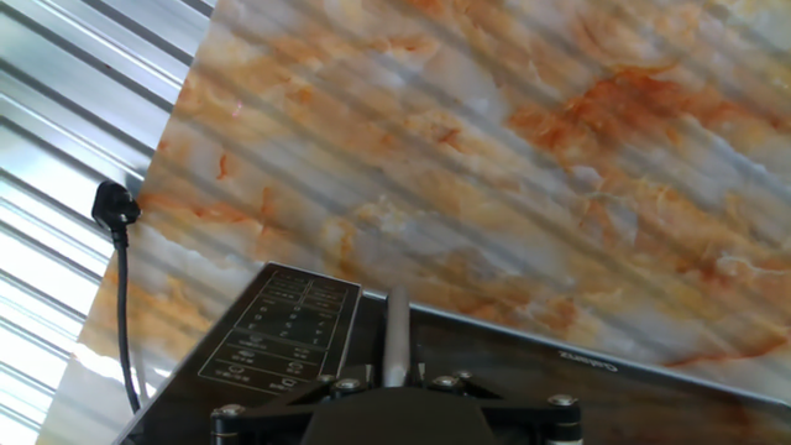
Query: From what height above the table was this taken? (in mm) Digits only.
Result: 450
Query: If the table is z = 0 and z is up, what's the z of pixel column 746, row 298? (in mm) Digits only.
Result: 0
